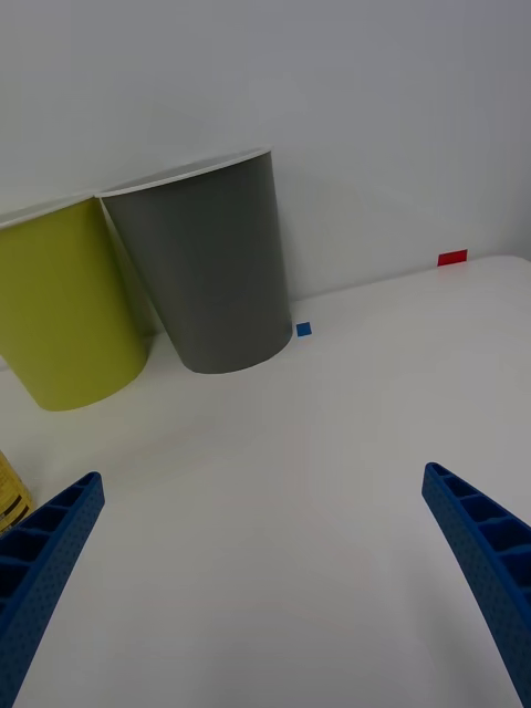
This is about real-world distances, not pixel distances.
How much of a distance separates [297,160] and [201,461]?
408 mm

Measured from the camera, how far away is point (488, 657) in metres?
0.218

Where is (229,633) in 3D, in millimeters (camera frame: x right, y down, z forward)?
(-20, 175, 273)

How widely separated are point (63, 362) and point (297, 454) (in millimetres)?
340

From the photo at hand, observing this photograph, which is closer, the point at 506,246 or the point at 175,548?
the point at 175,548

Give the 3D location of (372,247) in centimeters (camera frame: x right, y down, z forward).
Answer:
(16.3, -16.1, 63.5)

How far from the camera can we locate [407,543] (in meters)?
0.282

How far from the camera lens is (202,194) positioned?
430mm

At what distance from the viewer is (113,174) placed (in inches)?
23.88

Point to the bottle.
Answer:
(11, 491)

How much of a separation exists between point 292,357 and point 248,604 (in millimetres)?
304

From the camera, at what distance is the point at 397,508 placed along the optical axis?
0.308 metres

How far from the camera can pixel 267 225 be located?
483 mm

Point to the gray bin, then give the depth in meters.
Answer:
(216, 270), 0.475 meters

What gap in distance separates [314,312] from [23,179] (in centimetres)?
46.2

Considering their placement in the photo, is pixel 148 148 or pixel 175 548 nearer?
pixel 175 548

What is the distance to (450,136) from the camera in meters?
0.546

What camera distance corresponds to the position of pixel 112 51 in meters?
0.531

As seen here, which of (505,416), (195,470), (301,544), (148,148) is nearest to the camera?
(301,544)
